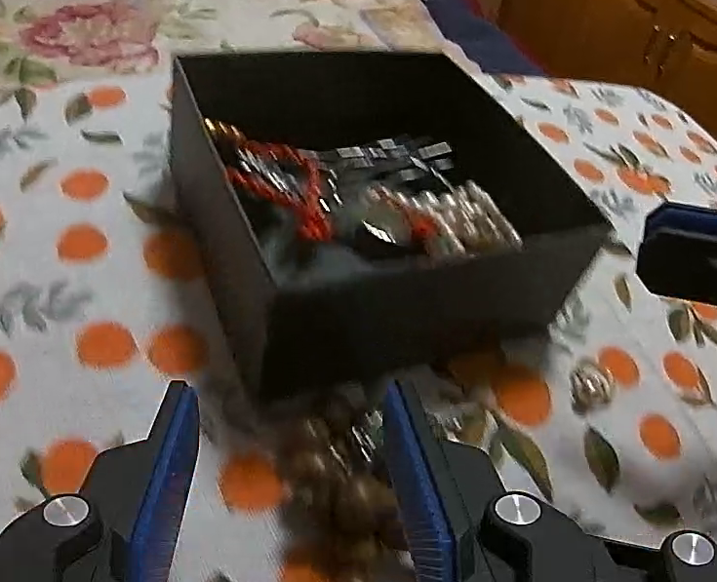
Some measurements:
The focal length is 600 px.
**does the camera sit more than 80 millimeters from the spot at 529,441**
yes

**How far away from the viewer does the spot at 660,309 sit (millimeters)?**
266 millimeters

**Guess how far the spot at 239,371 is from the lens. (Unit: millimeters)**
193 millimeters

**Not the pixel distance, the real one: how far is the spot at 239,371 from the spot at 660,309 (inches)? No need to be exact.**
8 inches

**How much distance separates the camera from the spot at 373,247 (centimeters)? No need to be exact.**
24 centimeters

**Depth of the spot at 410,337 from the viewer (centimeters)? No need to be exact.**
19 centimeters

